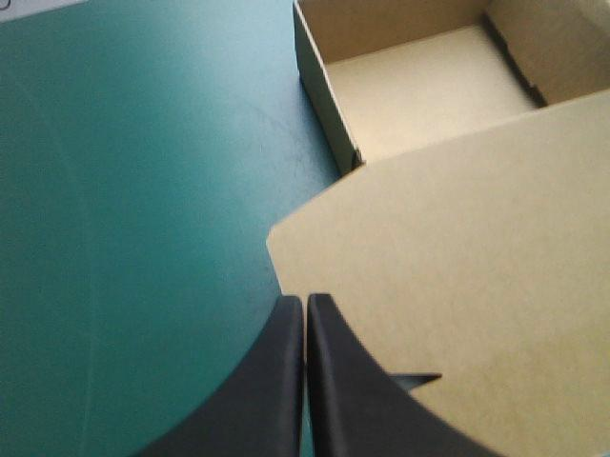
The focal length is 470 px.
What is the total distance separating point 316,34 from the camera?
1.662ft

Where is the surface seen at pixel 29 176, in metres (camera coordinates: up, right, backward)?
(0.031, -0.297, -0.521)

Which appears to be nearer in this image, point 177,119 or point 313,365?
point 313,365

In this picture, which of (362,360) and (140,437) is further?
(140,437)

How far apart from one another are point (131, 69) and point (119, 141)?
0.342 ft

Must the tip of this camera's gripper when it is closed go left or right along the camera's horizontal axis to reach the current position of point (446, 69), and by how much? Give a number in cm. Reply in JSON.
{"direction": "right", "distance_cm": 16.5}

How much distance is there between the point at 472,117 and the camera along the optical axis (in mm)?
513

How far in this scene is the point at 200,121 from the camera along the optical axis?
0.537 metres

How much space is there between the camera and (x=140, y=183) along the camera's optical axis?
1.663ft

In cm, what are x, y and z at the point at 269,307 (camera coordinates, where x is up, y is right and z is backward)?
(-9.5, -3.0, -44.0)

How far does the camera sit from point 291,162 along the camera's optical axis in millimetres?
505

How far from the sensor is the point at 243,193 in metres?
0.493

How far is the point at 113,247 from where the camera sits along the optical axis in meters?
0.477

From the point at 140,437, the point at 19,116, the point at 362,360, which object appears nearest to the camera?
the point at 362,360

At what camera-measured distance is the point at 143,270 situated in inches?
18.26

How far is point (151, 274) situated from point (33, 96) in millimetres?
284

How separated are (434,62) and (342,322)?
0.510 metres

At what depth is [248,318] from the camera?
436 millimetres

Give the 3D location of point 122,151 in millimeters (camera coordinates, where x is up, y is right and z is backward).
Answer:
(59, -198, -526)

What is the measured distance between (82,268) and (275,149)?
23.0cm

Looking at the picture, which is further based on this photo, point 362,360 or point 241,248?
point 241,248

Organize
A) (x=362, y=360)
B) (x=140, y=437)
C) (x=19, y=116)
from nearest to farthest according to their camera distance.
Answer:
(x=362, y=360) < (x=140, y=437) < (x=19, y=116)

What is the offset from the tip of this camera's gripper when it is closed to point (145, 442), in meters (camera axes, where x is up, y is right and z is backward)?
(-0.168, -0.132, -0.279)

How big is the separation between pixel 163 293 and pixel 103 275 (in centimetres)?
6.5

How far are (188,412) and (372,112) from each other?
13.84 inches

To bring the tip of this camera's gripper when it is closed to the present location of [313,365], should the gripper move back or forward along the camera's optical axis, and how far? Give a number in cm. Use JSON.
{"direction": "back", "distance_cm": 2.4}

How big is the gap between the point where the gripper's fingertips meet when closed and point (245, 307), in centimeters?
33.2
